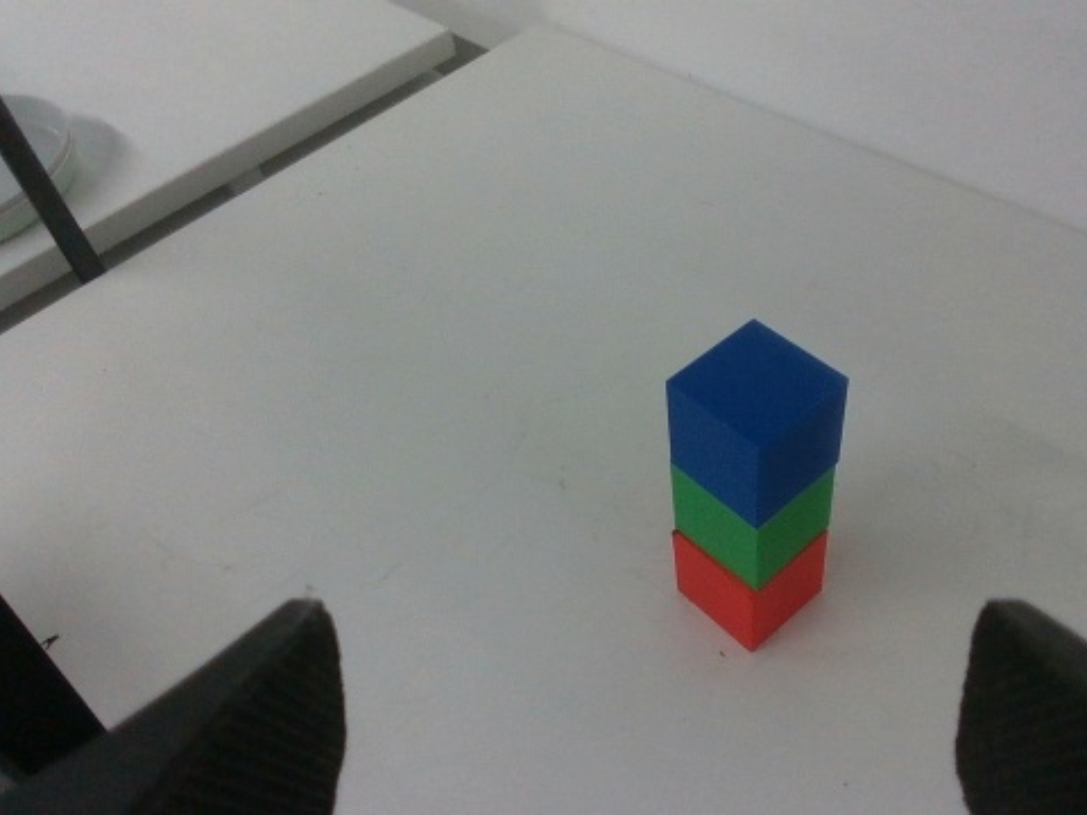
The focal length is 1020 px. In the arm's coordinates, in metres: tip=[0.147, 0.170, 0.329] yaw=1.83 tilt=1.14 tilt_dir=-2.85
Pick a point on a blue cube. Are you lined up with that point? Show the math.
Blue cube: at (752, 419)
Where the gripper would land if lowered straight down: below the image
Offset right in the image ≈ 0.039 m
Offset up in the image ≈ 0.202 m
Image right, in the arm's axes = (cos(yaw), sin(yaw)) = (cos(1.83), sin(1.83)) = (-0.256, 0.967)
Image up, in the arm's axes = (-sin(yaw), cos(yaw)) = (-0.967, -0.256)
Move = offset right · image right + offset up · image up = 0.039 · (-0.256, 0.967) + 0.202 · (-0.967, -0.256) = (-0.205, -0.014) m
New position = tip + move = (0.147, 0.170) + (-0.205, -0.014) = (-0.058, 0.156) m
Distance to move = √((-0.205)² + (-0.014)²) = 0.205 m
Lined up (within 0.02 m)? 0.205 ≥ 0.02, so no
